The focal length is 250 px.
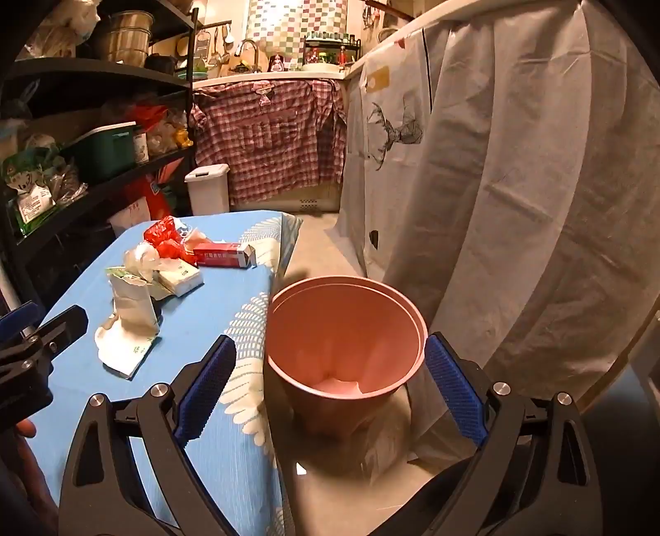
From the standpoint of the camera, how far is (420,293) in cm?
45.4

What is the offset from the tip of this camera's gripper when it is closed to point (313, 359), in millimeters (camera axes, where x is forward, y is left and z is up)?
(383, 36, -152)

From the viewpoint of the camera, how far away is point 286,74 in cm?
98.5

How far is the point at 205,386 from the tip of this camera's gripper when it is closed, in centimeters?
7.0

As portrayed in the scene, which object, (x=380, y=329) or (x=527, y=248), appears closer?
(x=527, y=248)

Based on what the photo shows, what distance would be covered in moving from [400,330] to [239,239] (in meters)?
0.362

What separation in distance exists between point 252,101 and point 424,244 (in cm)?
115.3

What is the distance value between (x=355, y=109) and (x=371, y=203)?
1.764 feet

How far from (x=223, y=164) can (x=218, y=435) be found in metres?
1.279

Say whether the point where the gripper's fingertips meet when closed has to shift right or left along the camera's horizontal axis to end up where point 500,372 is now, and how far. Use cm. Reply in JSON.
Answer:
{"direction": "right", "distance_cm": 19.9}

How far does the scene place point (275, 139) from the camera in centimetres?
116.1

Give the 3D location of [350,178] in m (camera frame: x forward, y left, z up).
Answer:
(1.039, -0.090, 0.395)

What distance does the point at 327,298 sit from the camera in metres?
0.470

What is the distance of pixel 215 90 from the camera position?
94.5 centimetres

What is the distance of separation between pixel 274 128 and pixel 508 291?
1259 millimetres

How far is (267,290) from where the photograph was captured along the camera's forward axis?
0.365 m

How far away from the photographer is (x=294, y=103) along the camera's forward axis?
107.4cm

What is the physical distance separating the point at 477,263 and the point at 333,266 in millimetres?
716

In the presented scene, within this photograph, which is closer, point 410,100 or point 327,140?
point 410,100

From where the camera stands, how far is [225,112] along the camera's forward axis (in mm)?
1028

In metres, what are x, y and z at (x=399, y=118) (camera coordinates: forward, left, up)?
(0.473, -0.154, 0.335)

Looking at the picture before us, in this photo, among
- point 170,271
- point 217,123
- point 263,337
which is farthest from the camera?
point 217,123

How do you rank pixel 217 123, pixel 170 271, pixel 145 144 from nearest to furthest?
pixel 170 271, pixel 145 144, pixel 217 123

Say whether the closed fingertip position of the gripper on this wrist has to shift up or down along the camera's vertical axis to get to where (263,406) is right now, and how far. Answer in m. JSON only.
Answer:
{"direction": "down", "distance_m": 0.100}

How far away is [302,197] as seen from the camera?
1.428 metres

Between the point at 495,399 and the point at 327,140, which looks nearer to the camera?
the point at 495,399

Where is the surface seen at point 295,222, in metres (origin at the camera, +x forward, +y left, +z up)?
(0.739, 0.102, 0.142)
